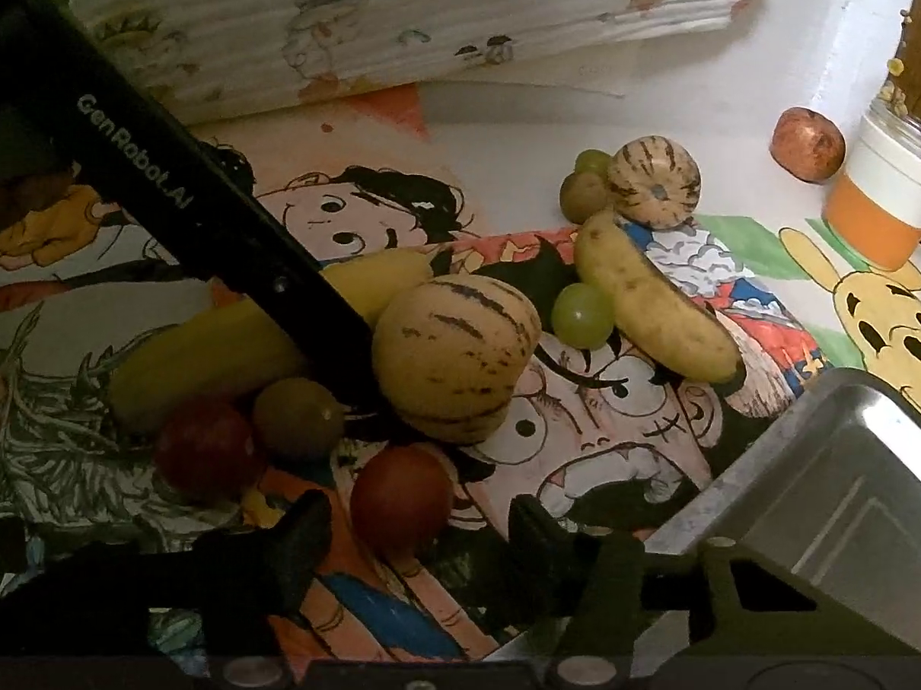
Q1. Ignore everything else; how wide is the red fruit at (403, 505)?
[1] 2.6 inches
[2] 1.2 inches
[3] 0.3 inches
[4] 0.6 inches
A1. 2

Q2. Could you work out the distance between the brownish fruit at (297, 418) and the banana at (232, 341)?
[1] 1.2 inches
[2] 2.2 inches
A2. 1

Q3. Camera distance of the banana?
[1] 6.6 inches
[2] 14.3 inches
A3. 1

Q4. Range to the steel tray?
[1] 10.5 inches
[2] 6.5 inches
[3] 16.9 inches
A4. 2

